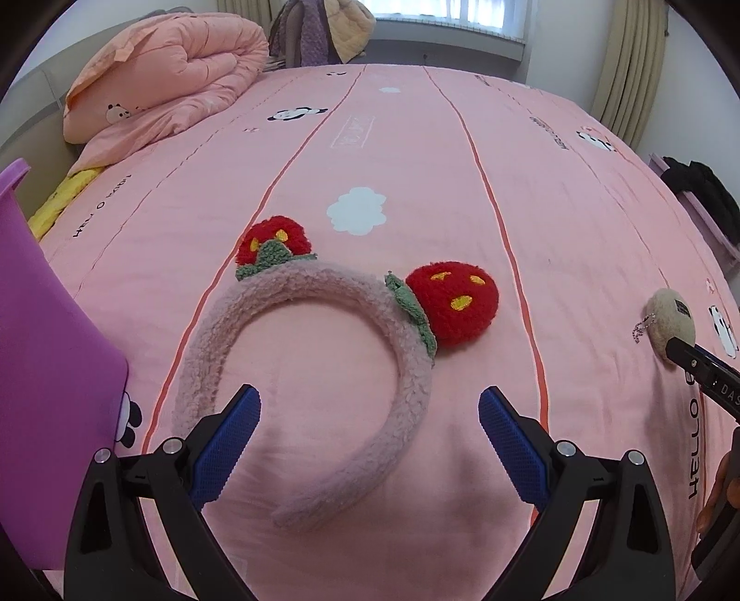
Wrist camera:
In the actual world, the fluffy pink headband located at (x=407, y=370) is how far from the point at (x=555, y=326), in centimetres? Estimated: 12.9cm.
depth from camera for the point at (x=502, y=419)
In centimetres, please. 9.1cm.
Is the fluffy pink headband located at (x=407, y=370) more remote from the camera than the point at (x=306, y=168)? No
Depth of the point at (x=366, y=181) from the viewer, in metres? The point at (x=366, y=181) sits about 0.294m away.
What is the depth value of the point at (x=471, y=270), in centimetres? Estimated at 17.6cm.
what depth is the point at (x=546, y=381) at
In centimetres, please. Its depth is about 15.9cm.
